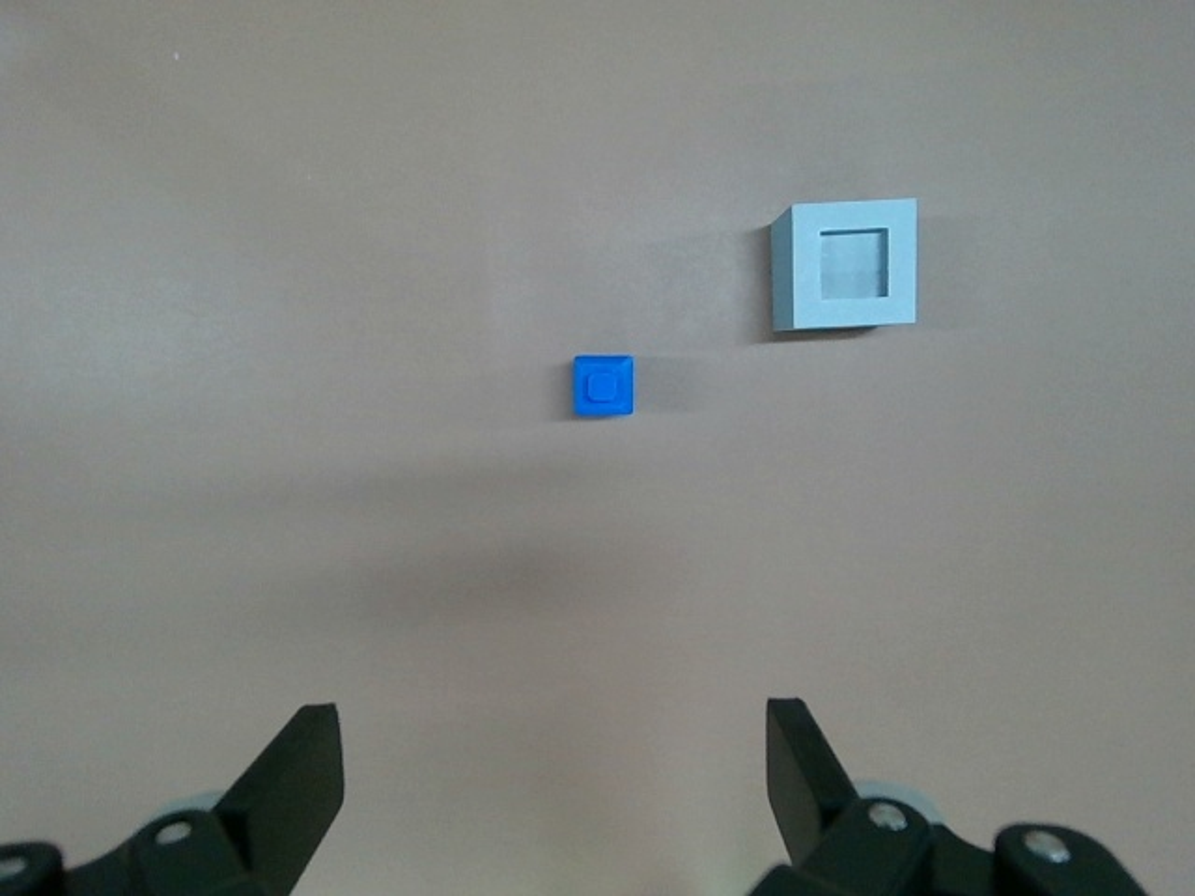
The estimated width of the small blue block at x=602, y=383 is 0.045 m.
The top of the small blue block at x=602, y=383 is 0.072 m above the table.
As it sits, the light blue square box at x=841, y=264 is 0.078 m tall.
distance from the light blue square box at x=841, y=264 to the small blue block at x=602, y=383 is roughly 0.199 m
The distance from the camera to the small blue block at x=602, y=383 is 0.551 m.
